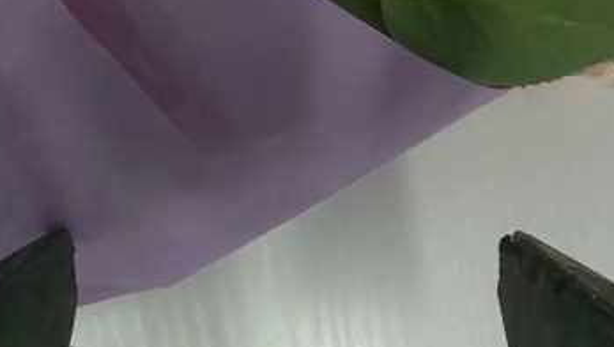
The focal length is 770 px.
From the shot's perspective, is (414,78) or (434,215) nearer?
(414,78)

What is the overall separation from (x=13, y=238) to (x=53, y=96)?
0.090 feet

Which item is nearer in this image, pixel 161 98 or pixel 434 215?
pixel 161 98

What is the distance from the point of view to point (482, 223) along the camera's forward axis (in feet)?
0.719

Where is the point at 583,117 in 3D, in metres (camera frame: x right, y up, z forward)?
(0.079, 0.016, 0.221)

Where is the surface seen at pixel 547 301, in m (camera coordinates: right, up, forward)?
(0.038, -0.020, 0.122)

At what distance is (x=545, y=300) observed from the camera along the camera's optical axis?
0.122 m

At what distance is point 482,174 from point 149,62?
0.121 meters

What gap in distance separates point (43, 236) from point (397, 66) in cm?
7.0

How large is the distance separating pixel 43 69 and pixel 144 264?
0.153 feet

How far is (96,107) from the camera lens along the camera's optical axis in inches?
4.98

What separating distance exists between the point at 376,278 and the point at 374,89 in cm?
8.8

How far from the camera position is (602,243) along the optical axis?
22.5cm

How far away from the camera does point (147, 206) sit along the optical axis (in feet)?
0.455

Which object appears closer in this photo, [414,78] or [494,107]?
[414,78]

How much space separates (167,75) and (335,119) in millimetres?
32

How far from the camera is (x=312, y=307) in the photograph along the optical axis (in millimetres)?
214

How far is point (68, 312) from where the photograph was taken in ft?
0.468

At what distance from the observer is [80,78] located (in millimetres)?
124

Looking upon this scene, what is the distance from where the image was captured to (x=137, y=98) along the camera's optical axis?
0.419 ft

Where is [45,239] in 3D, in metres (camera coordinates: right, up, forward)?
(-0.047, -0.012, 0.135)
